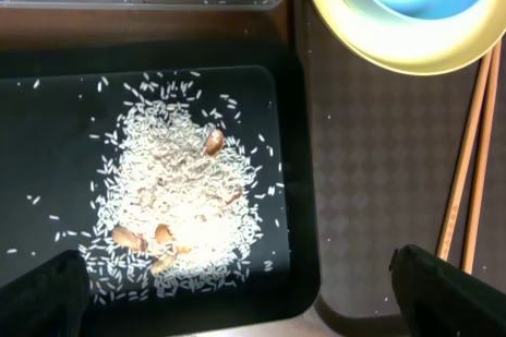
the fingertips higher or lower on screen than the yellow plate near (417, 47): Lower
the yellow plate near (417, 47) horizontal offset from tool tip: Right by 14.6 cm
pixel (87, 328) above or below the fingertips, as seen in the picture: Below
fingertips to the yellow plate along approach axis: 22.0 cm
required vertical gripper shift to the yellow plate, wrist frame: Up by 1.5 cm
